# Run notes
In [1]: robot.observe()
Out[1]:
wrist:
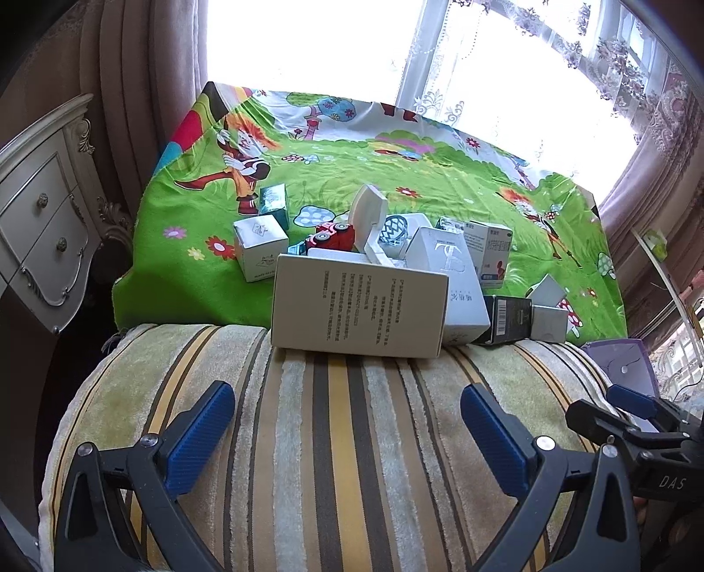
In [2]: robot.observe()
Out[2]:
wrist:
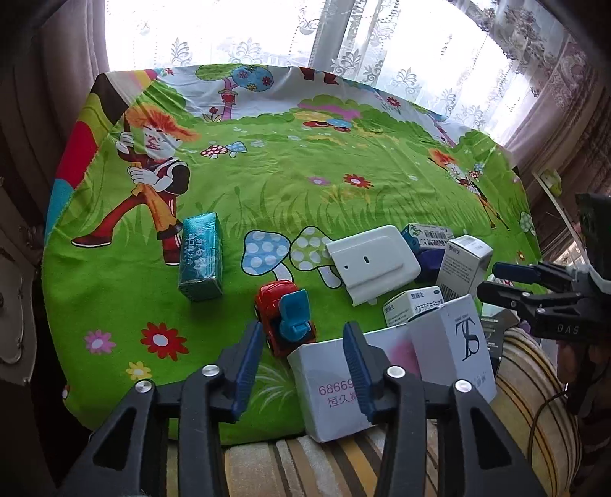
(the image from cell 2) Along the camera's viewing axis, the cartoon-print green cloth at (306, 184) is 275 mm out.
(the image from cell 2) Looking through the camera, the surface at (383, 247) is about 213 mm away.
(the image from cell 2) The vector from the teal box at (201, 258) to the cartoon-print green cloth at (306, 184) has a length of 165 mm.
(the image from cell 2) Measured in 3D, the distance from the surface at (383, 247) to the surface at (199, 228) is 166 mm.
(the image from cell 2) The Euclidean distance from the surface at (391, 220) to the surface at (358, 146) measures 179 mm.
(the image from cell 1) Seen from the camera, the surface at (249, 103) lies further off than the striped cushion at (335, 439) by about 298 mm.
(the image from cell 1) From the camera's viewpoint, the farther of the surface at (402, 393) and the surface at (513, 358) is the surface at (513, 358).
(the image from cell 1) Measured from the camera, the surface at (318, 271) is 140 mm away.
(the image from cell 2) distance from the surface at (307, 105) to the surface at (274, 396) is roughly 527 mm
